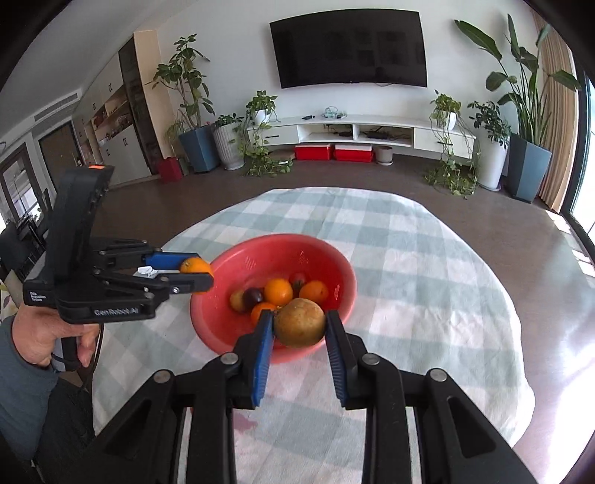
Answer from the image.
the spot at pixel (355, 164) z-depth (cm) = 190.6
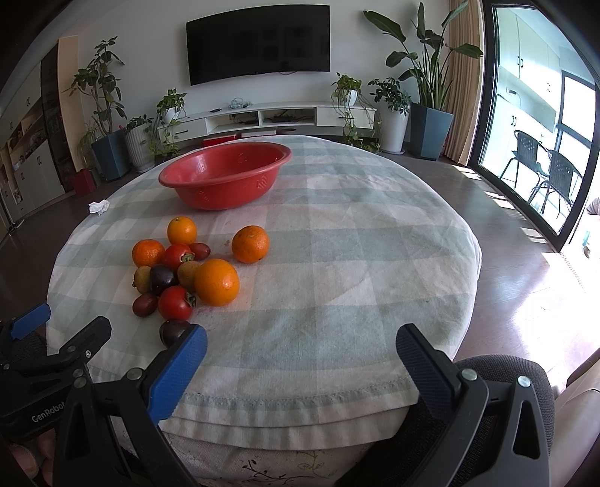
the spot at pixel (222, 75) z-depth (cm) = 157.6
